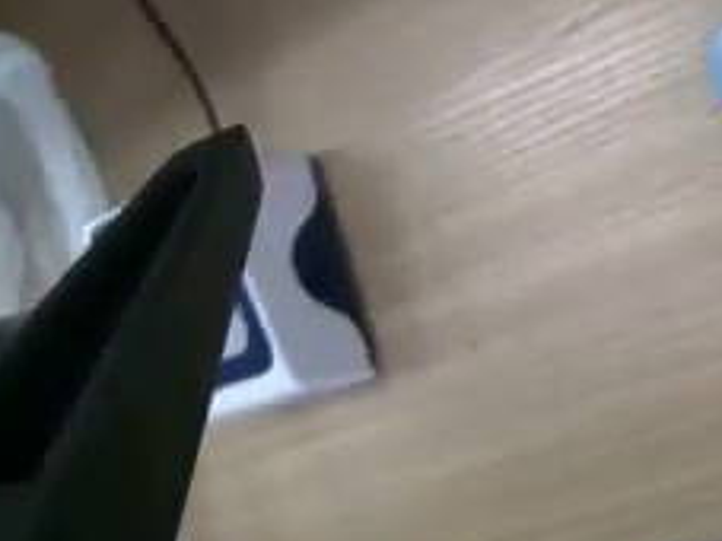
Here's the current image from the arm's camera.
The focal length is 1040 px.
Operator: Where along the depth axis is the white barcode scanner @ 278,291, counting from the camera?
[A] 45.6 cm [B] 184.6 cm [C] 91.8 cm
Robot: [A] 45.6 cm
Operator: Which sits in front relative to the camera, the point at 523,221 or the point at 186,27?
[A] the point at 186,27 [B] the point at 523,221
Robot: [B] the point at 523,221
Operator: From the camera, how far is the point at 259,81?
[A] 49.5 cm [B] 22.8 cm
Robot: [A] 49.5 cm
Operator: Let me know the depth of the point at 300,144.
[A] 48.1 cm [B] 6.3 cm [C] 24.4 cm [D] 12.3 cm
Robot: [A] 48.1 cm
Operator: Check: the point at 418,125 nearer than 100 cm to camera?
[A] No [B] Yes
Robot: [B] Yes
